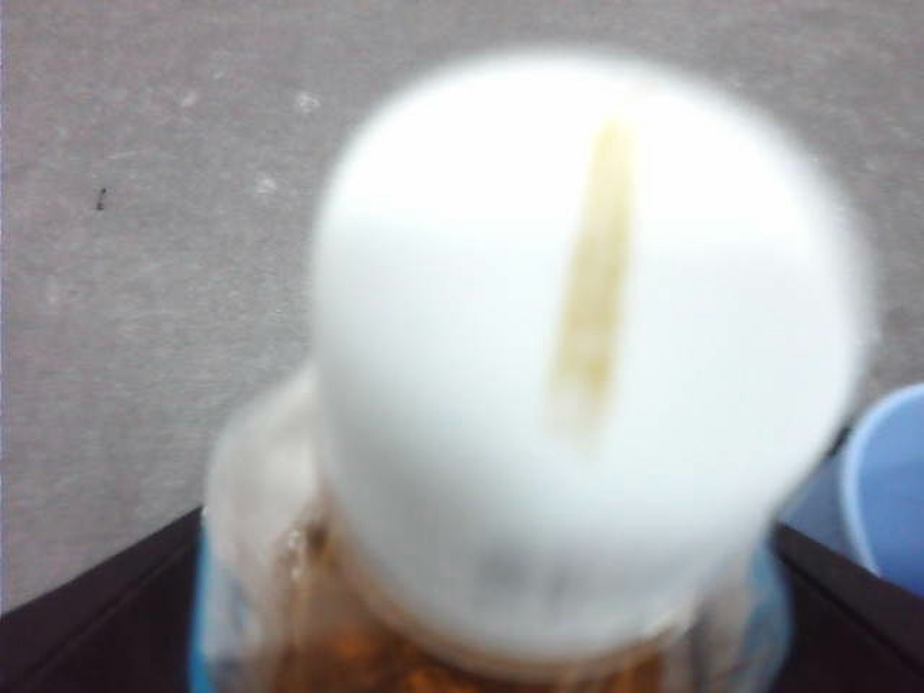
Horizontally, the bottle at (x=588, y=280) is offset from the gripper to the right.
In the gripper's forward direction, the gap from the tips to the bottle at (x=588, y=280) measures 103 mm.
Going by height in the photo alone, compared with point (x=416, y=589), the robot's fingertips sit higher.
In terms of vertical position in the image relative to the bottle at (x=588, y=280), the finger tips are further down.
